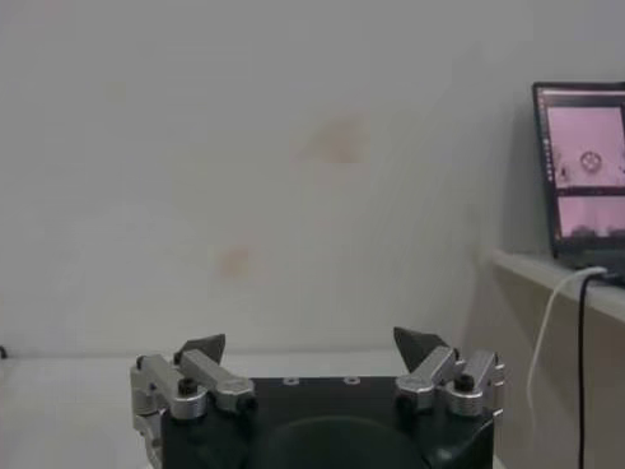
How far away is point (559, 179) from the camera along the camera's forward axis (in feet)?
2.020

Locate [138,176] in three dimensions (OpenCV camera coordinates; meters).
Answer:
(-0.250, -0.083, 0.593)

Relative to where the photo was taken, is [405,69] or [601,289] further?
[405,69]

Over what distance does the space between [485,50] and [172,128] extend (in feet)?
1.536

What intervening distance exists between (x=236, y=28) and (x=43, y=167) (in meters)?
0.331

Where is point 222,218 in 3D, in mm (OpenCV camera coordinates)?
(-134, -23, 618)

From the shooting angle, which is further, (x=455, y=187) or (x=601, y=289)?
(x=455, y=187)

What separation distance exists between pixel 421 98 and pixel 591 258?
1.039 feet

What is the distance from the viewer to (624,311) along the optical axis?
1.386 feet

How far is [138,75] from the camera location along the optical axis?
0.572 metres

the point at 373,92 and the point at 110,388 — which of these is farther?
the point at 373,92

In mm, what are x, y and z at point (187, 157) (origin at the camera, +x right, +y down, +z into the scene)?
(-179, -110, 598)

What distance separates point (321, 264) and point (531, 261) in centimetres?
29.7

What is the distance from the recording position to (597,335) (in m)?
0.714

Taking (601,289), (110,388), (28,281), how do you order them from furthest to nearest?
(28,281) > (110,388) > (601,289)

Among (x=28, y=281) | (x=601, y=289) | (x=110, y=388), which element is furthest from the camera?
(x=28, y=281)

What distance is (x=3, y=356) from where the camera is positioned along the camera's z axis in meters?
0.614

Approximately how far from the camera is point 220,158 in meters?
0.604

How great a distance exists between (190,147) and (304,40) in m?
0.220

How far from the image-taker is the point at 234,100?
0.593 metres

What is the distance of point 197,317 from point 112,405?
0.173 m

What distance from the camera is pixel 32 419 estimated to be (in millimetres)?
473

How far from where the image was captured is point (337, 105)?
24.16 inches
